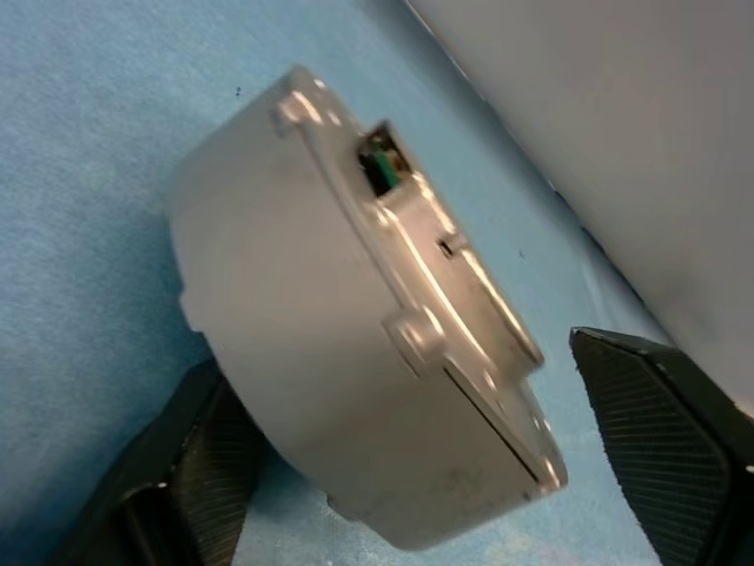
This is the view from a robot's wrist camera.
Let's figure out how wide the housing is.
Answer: approximately 1.8 in
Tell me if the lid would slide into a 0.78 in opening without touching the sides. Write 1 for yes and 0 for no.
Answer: 0
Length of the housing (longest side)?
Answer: approximately 3.4 in
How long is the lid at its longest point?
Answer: approximately 3.4 in
